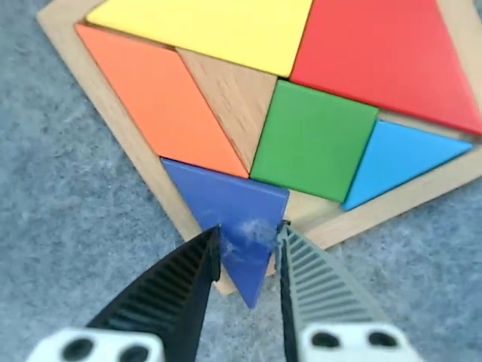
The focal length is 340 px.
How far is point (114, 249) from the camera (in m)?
0.142
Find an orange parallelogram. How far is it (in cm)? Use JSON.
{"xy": [159, 99], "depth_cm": 11.5}
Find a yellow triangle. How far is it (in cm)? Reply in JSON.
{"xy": [219, 26], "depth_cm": 10.7}
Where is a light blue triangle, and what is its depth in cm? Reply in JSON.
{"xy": [399, 154], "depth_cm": 11.7}
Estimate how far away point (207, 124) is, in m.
0.117
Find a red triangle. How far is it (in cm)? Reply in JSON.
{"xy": [384, 53], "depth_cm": 10.7}
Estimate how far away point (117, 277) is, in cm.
14.6
